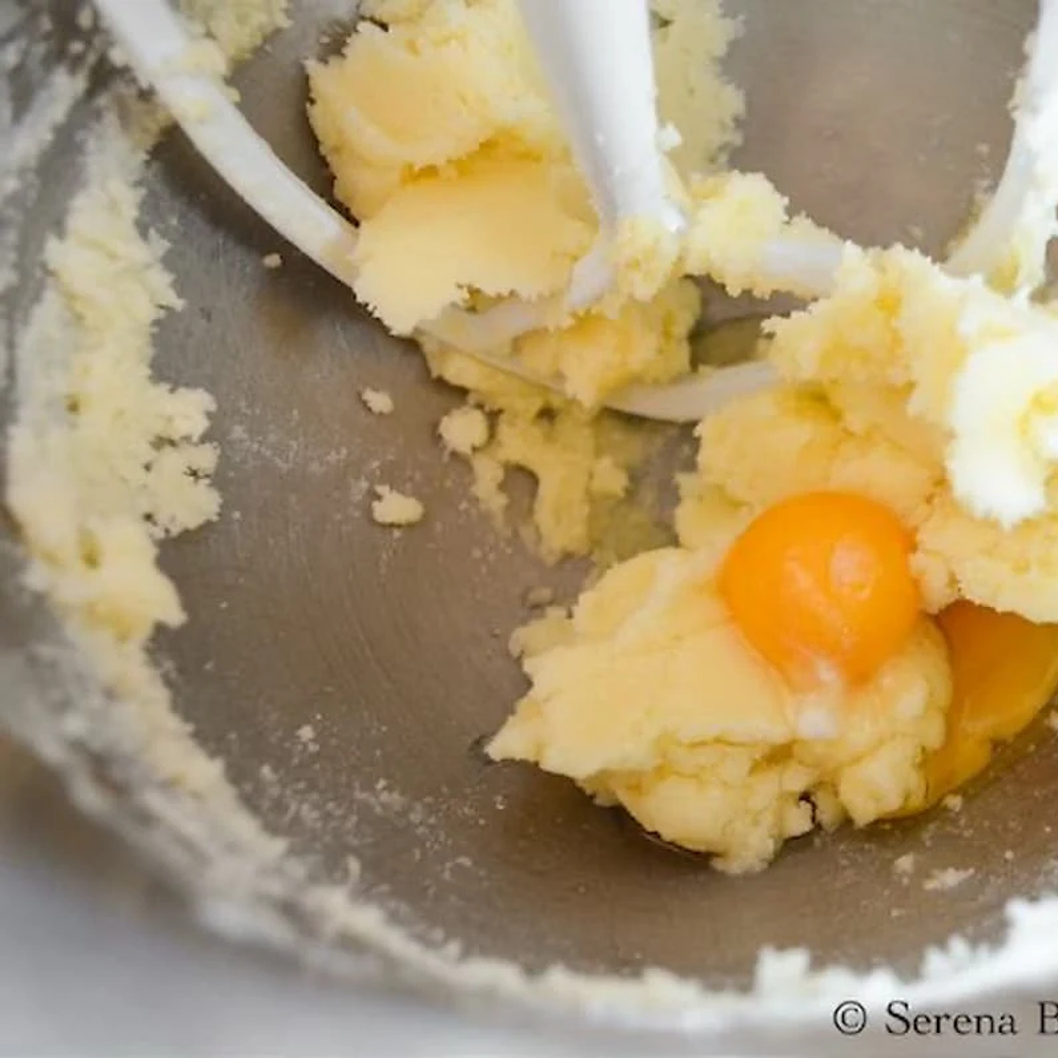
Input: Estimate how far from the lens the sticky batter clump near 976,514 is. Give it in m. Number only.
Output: 0.379
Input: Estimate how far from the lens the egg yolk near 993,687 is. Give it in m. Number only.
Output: 0.414
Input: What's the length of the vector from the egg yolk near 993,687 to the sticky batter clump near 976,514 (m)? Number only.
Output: 0.047
